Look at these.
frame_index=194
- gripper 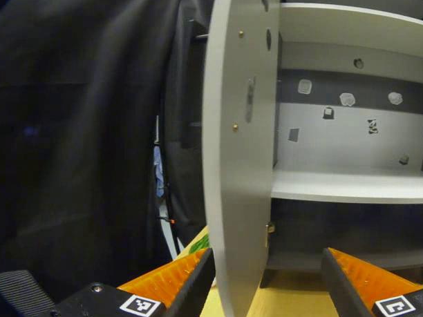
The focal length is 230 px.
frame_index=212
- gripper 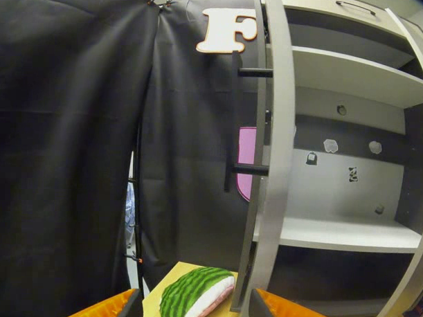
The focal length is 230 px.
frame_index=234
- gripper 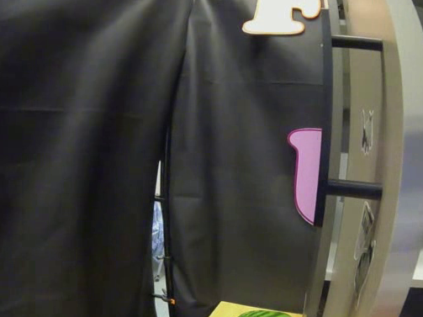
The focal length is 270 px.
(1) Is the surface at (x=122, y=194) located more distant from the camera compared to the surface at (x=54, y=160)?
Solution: Yes.
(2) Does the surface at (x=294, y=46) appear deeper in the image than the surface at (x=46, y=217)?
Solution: Yes.
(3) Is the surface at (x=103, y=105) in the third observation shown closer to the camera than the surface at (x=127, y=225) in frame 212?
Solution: Yes.
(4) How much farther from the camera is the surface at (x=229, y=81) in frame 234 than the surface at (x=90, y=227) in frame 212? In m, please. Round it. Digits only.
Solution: 0.17
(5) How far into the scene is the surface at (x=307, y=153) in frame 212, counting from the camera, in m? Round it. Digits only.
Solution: 0.62
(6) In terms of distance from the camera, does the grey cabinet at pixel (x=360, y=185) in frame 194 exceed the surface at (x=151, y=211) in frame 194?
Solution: No.
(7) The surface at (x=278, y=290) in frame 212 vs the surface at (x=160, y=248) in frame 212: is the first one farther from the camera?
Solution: No.
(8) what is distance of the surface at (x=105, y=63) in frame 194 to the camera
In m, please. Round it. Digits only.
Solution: 0.57
